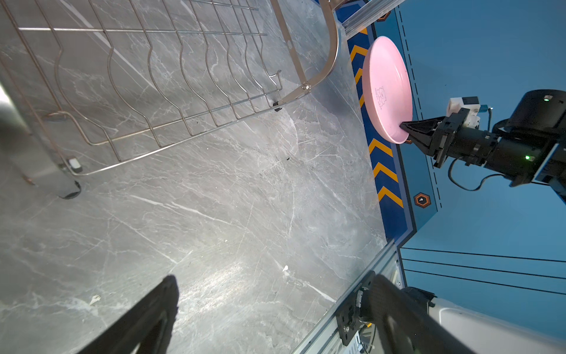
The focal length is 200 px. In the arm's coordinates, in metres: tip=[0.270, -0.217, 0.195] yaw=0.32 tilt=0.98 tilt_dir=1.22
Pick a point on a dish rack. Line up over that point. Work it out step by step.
Dish rack: at (136, 106)
Going straight down, the gripper lands at: (163, 253)
Offset right in the picture ~ -0.046 m
Offset up in the picture ~ 0.151 m
Picture right, in the arm's axes = (cos(yaw), sin(yaw)) = (cos(0.32), sin(0.32)) = (0.949, 0.315)
Picture up, in the arm's axes = (-sin(yaw), cos(yaw)) = (-0.315, 0.949)
Move = offset right * picture right + offset up * picture up = -0.046 * (0.949, 0.315) + 0.151 * (-0.315, 0.949) = (-0.091, 0.129) m
Target = tip + move = (0.270, -0.217) + (-0.091, 0.129) = (0.179, -0.088) m
Distance to move = sqrt((-0.091)**2 + 0.129**2) = 0.158 m
Lined up before moving (within 0.02 m)? 0.158 >= 0.02, so no
